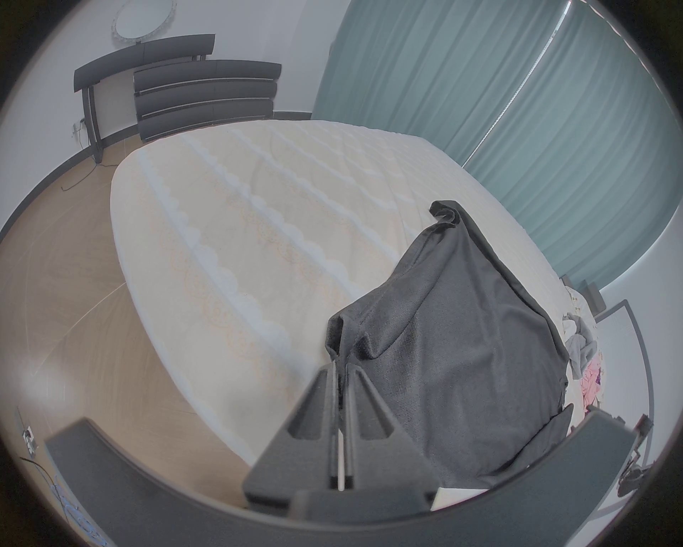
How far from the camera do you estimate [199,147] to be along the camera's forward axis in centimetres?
19.4

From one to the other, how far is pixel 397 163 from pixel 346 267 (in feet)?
1.230

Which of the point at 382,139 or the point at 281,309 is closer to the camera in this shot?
the point at 281,309

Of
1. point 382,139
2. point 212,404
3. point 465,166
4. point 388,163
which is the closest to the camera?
point 212,404

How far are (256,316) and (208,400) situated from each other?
0.067 m

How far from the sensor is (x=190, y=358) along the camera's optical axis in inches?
3.71

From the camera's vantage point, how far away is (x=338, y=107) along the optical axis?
153.2 centimetres

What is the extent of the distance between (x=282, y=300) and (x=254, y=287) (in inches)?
0.93

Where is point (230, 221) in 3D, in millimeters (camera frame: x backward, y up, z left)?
(-154, 49, 104)

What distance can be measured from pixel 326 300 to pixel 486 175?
1664 mm

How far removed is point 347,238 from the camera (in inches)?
7.62

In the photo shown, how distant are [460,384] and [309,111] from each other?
2.485 meters

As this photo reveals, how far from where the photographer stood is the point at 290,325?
0.129 metres

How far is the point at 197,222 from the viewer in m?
0.142

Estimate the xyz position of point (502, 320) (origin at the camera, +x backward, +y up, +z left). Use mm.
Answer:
(-207, -68, -231)

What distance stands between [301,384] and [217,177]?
23.3 cm

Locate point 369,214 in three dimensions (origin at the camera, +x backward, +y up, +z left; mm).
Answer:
(-231, 76, -37)

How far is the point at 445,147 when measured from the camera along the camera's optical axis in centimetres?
118.2

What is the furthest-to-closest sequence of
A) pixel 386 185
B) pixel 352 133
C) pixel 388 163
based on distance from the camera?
1. pixel 352 133
2. pixel 388 163
3. pixel 386 185

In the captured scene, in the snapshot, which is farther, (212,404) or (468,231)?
(468,231)

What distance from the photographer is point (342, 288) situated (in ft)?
0.523

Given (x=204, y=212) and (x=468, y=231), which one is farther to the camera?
(x=468, y=231)

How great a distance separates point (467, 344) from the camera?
164 mm
